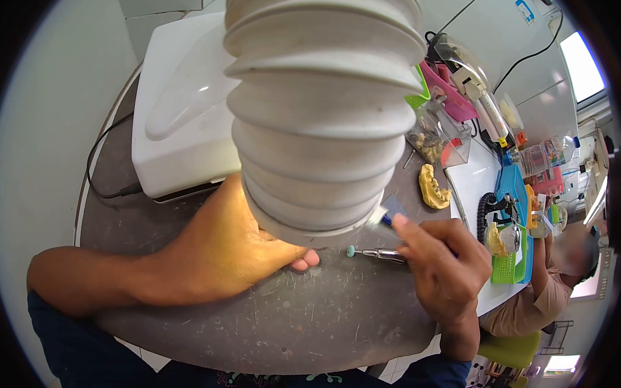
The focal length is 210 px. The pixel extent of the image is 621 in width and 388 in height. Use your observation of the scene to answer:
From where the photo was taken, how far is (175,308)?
0.141m

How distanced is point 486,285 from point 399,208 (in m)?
0.319

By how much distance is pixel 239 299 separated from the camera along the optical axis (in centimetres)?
16.3

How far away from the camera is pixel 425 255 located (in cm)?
13.1

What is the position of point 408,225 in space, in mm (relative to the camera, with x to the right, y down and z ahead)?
(76, 24, 146)

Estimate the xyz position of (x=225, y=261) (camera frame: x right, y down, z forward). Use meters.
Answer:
(-0.048, 0.038, 0.106)

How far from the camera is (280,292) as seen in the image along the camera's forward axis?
0.580ft

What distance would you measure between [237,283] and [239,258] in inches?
0.61

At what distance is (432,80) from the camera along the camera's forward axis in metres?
0.285

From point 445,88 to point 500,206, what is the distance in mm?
255

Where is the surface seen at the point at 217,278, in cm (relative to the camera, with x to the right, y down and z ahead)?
(-5.3, 4.7, 10.2)

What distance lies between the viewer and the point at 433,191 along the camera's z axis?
0.784 ft

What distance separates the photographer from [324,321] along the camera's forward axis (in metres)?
0.182

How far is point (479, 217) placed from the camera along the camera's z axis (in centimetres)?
30.0

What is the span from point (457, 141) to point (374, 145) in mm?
294

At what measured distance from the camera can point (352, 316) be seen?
192mm
